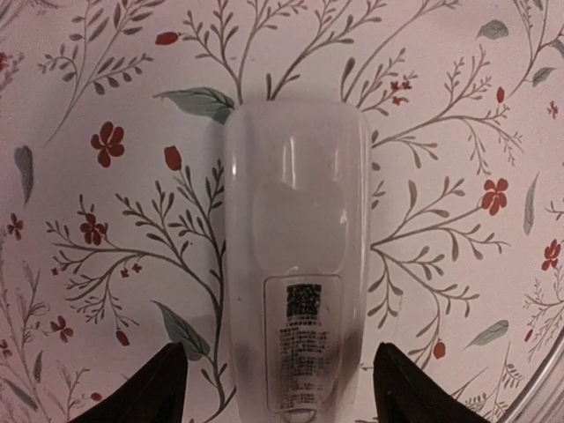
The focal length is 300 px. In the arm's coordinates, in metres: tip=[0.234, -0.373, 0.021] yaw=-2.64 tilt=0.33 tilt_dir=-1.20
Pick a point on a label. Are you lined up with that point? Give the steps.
Label: at (302, 303)
Going straight down, the gripper lands at: (280, 362)
Gap right in the picture ≈ 0.007 m
Gap up in the picture ≈ 0.023 m
Picture right, in the arm's axes = (cos(yaw), sin(yaw)) = (cos(-2.64), sin(-2.64)) = (-0.877, -0.481)
Picture up, in the arm's axes = (-sin(yaw), cos(yaw)) = (0.481, -0.877)
Move = gap right × picture right + gap up × picture up = 0.007 × (-0.877, -0.481) + 0.023 × (0.481, -0.877) = (0.005, -0.024) m
Goal = tip + move = (0.234, -0.373) + (0.005, -0.024) = (0.239, -0.397) m
Distance to move = √(0.005² + (-0.024)²) = 0.025 m
Lined up (within 0.02 m)? 0.025 ≥ 0.02, so no
